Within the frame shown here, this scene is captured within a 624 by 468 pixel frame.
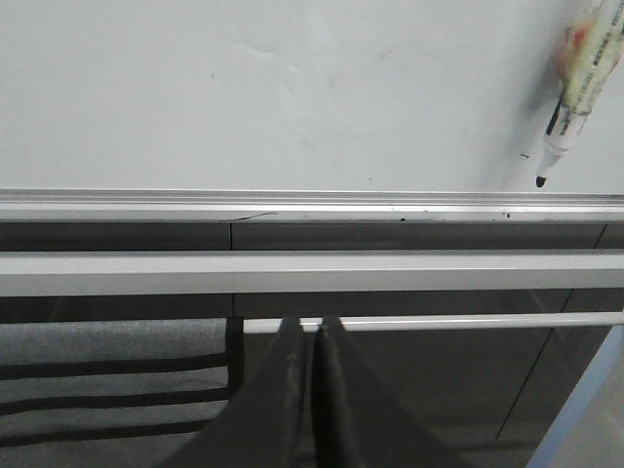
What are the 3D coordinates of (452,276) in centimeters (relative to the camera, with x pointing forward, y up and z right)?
(31.4, -4.0, 9.1)

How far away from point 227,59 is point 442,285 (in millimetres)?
196

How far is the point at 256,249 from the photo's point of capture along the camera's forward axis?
302 mm

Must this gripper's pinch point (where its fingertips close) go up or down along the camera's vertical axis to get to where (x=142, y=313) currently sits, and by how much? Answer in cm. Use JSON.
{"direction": "down", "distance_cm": 3.3}

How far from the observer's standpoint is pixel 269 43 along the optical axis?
0.220m

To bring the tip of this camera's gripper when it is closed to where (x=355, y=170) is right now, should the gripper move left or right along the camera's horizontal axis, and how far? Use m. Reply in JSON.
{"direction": "right", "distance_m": 0.024}

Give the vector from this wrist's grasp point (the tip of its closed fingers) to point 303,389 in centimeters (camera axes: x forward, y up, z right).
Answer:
(-3.5, 0.4, -0.1)

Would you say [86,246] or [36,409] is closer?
[86,246]

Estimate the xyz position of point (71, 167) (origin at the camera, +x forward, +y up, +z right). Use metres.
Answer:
(0.247, 0.024, -0.123)

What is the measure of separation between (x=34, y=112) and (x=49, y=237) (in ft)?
0.253

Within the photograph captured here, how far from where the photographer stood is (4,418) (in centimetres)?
35.4

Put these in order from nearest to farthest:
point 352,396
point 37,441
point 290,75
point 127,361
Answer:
point 352,396 → point 290,75 → point 127,361 → point 37,441

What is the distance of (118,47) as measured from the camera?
0.215 m

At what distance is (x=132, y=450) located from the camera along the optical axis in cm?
39.7

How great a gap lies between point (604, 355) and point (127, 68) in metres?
0.407

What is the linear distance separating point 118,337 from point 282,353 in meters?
0.264

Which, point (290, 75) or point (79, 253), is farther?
point (79, 253)

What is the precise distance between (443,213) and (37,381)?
0.293 m

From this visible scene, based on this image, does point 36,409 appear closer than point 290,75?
No

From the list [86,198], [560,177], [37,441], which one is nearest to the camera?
[86,198]

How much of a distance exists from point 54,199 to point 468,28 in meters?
0.225

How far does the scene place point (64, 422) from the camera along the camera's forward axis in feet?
1.187

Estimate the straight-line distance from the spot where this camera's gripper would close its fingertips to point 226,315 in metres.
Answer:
0.224

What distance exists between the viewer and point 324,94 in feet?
0.777

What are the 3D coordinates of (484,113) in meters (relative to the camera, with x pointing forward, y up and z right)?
(0.252, 0.053, 0.089)

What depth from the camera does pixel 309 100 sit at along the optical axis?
0.238 metres

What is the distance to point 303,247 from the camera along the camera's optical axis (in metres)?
0.303
